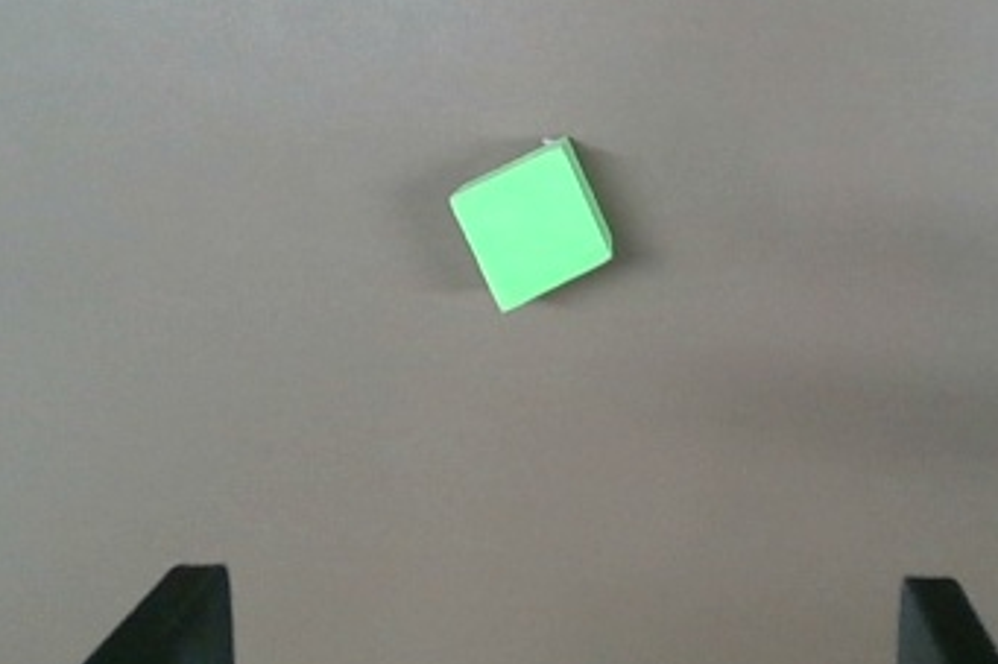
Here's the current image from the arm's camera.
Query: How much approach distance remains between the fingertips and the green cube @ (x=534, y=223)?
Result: about 37.7 cm
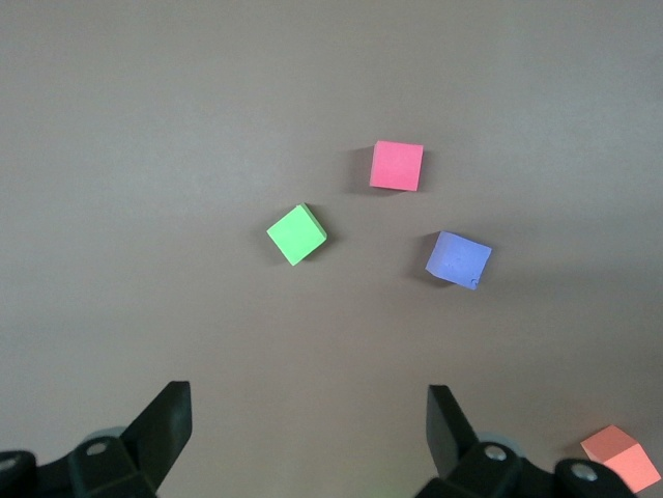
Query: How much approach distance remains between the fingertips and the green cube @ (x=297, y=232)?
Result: about 38.8 cm
